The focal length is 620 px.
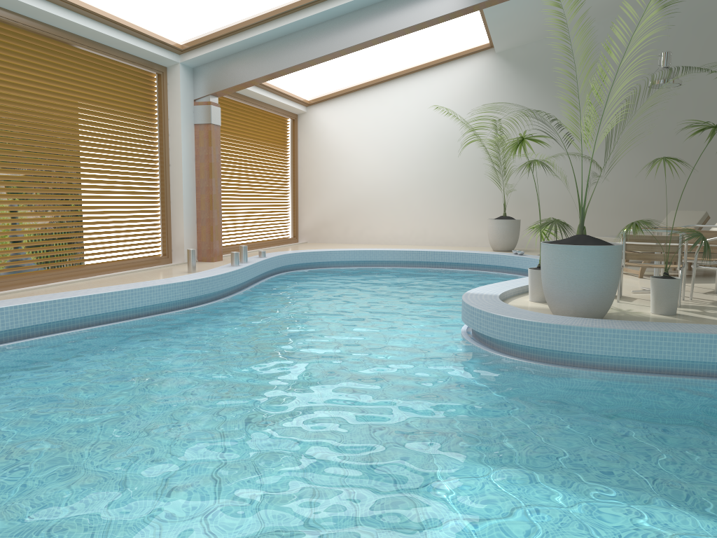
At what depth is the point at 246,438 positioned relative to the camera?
327 cm

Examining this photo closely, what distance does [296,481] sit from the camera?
2.77m

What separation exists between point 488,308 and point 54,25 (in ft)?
19.6

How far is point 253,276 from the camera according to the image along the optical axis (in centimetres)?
904

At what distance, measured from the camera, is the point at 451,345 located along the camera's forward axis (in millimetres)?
5435

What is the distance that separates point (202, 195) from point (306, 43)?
9.40ft

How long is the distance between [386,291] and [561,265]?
3.78m

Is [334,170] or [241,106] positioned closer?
[241,106]

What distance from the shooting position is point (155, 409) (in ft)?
12.2

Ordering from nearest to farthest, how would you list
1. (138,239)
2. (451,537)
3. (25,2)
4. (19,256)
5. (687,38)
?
1. (451,537)
2. (25,2)
3. (19,256)
4. (138,239)
5. (687,38)

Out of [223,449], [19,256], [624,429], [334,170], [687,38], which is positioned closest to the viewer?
[223,449]

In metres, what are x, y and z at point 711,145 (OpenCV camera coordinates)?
(6.97, -2.44, 12.24)

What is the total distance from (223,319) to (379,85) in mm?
8948

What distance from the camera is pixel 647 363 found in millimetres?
4569

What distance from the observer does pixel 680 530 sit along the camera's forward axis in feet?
7.78

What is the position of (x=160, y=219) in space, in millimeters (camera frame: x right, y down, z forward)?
(-3114, -777, 9776)

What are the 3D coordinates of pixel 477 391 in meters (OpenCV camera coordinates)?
(0.78, 0.81, 4.11)

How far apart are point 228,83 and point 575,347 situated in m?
7.08

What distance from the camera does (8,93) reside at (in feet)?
22.8

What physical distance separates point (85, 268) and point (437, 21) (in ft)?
19.2

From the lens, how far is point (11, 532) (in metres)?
2.33

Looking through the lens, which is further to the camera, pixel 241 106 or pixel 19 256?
pixel 241 106

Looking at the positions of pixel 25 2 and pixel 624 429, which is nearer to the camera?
pixel 624 429
